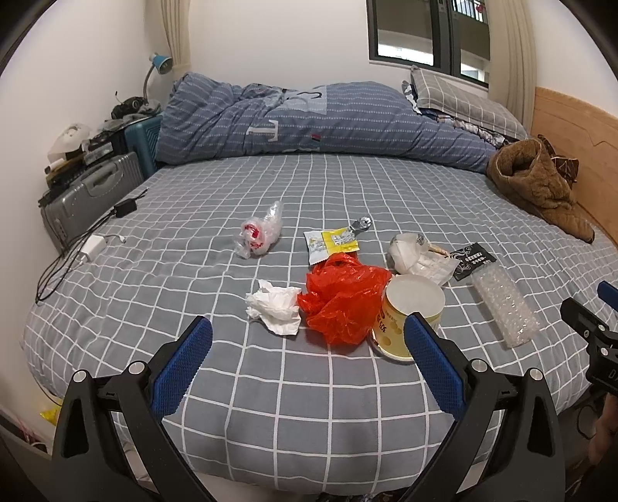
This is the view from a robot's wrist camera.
1. Need depth of the yellow-white wrapper @ [330, 241] from the camera.
Roughly 37.2cm
2. Quick one: depth of the rolled blue duvet @ [328, 120]?
Roughly 77.7cm
3. Less than 12cm from the camera: is that where the red plastic bag @ [342, 299] is?
No
4. The white bag @ [417, 254]: how much farther than the grey checked bed @ [309, 386]?
Roughly 10.8cm
5. For the log: distance between the grey checked bed @ [309, 386] and the rolled blue duvet @ [328, 120]?
Roughly 84.6cm
6. Checking: how far is the red plastic bag @ [342, 299] from the white bag @ [417, 254]?
Roughly 16.0cm
7. What distance separates the crumpled white tissue @ [275, 307] from the camera?
Roughly 26.0cm
